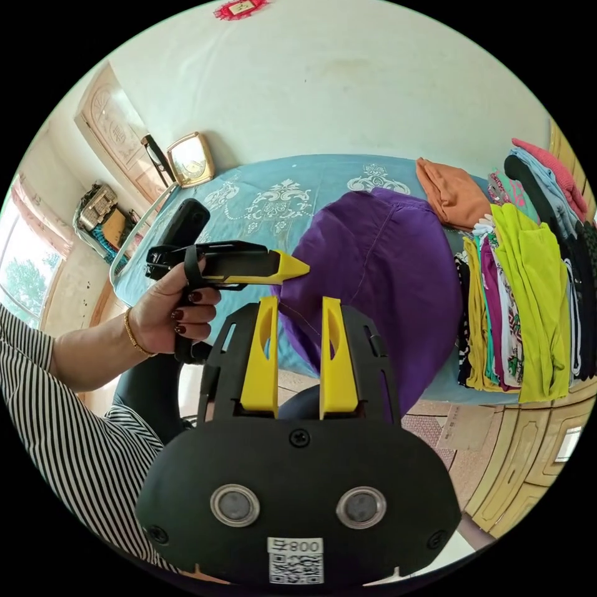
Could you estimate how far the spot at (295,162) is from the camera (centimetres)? 70.1 cm.
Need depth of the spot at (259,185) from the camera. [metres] 0.681 m.
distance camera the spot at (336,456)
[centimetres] 3.8 cm.
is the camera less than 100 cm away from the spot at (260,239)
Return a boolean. True
